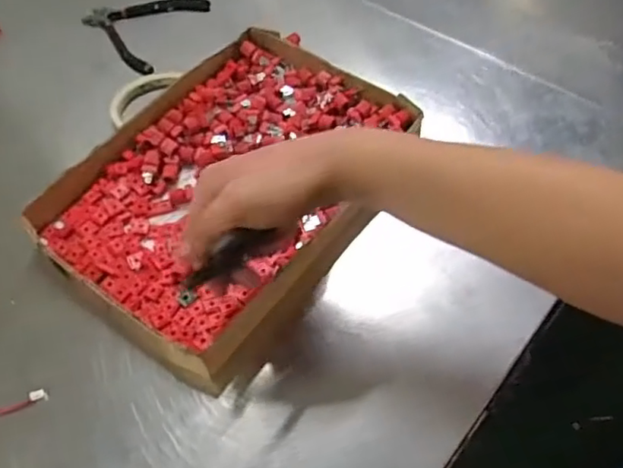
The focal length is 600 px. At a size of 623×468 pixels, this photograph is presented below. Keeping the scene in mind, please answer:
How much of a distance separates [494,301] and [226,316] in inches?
8.58

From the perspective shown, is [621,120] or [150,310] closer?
[150,310]

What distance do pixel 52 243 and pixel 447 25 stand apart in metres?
0.485

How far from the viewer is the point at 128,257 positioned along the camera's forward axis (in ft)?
1.744

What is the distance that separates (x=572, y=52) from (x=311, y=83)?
0.910 ft

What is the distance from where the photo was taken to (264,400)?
1.516 ft

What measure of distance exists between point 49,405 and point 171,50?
1.453 feet

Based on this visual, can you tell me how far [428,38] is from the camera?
2.179ft

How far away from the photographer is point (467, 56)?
25.06 inches

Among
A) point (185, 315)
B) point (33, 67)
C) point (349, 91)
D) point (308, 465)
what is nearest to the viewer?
point (308, 465)

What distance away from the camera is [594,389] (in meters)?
0.428

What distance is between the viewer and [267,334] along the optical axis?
0.476 metres

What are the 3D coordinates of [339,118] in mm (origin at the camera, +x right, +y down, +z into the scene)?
(28, -112, 587)

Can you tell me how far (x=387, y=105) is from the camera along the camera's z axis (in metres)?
0.583

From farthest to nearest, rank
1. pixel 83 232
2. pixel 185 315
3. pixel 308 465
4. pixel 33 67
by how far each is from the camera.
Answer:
pixel 33 67
pixel 83 232
pixel 185 315
pixel 308 465

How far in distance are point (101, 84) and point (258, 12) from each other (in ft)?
0.732

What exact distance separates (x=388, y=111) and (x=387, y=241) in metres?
0.132

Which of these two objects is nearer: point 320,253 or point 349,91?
point 320,253

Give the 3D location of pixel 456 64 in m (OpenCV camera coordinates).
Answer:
(0.155, -0.180, 0.635)

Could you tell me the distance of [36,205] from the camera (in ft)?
1.823

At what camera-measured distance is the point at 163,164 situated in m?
0.578

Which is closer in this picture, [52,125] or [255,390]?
[255,390]

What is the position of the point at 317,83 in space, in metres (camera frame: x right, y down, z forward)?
(0.007, -0.155, 0.621)
